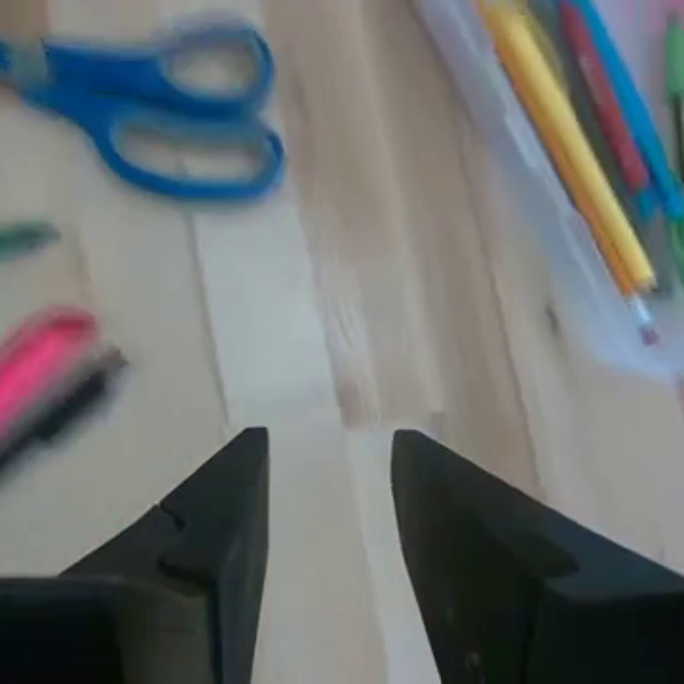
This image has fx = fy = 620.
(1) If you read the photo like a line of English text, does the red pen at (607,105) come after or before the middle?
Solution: After
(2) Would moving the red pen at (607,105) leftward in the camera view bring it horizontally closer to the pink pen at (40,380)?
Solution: Yes
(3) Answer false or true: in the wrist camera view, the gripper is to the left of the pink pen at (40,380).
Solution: False
